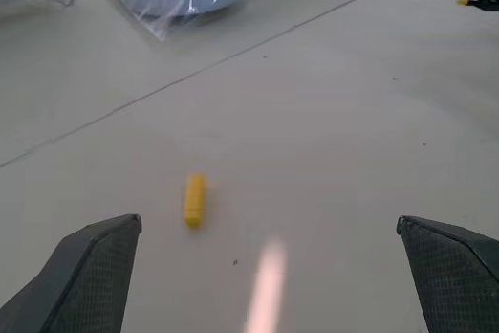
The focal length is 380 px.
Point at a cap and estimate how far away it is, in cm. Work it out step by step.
Pixel: (193, 200)
Opposite edges: (194, 228), (196, 173)
Apparent size = sqrt((196 - 194)^2 + (228 - 173)^2) = 55 px
Real size ≈ 3.4 cm
Distance from the camera = focal length * real size / apparent size = 380 * 3.4 / 55 = 23.5 cm
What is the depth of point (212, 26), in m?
0.40
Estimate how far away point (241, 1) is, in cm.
43.5
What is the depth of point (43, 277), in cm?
6.6
